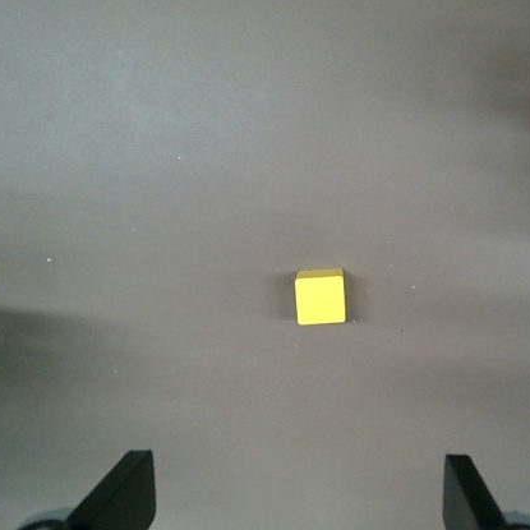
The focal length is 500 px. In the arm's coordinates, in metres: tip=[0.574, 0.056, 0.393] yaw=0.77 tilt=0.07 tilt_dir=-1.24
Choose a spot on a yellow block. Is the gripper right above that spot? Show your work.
Yellow block: at (321, 287)
Spot straight below the gripper: (332, 285)
Offset right in the picture ≈ -0.011 m
Offset up in the picture ≈ -0.003 m
Picture right, in the arm's axes = (cos(yaw), sin(yaw)) = (cos(0.77), sin(0.77)) = (0.718, 0.696)
Picture up, in the arm's axes = (-sin(yaw), cos(yaw)) = (-0.696, 0.718)
Move = offset right × picture right + offset up × picture up = -0.011 × (0.718, 0.696) + (-0.003) × (-0.696, 0.718) = (-0.006, -0.010) m
New position = tip + move = (0.574, 0.056) + (-0.006, -0.010) = (0.568, 0.046) m
Distance to move = √((-0.006)² + (-0.010)²) = 0.012 m
Lined up (within 0.02 m)? 0.012 < 0.02, so yes
